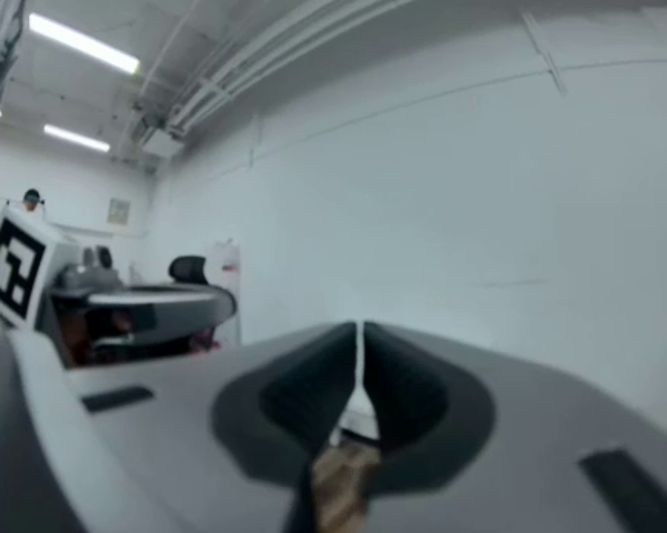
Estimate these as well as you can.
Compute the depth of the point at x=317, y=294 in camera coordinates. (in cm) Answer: 150.1 cm
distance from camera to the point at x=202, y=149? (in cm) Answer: 283.1 cm
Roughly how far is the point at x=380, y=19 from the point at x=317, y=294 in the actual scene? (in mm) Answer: 2203 mm
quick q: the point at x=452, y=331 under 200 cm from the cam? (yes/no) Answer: Yes
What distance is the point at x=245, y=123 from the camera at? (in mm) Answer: 2159 mm
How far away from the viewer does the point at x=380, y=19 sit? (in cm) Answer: 117.8 cm
